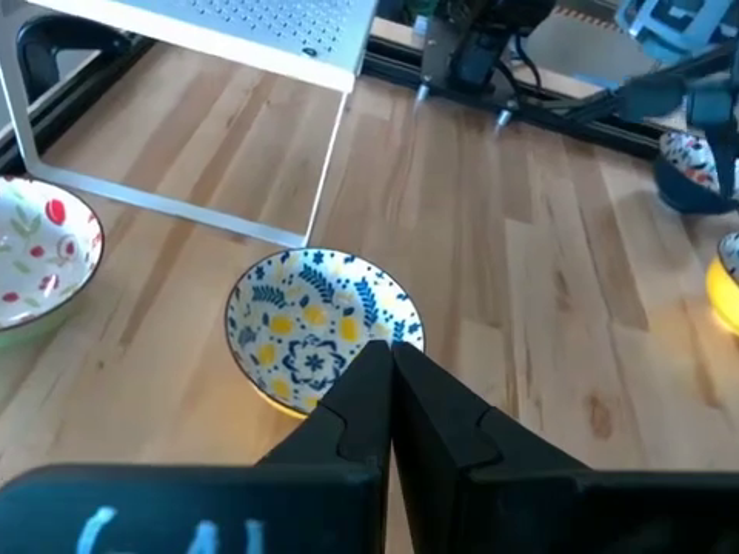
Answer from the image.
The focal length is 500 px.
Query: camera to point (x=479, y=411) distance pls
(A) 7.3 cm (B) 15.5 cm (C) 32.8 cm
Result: A
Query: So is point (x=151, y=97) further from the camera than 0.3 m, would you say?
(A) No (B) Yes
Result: B
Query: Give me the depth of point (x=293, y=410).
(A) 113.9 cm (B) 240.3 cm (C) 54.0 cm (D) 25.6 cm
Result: D
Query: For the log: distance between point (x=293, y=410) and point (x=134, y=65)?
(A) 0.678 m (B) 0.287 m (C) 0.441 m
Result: C
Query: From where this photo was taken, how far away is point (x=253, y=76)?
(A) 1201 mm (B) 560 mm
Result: B
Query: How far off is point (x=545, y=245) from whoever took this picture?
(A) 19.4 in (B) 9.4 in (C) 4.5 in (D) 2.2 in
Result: A
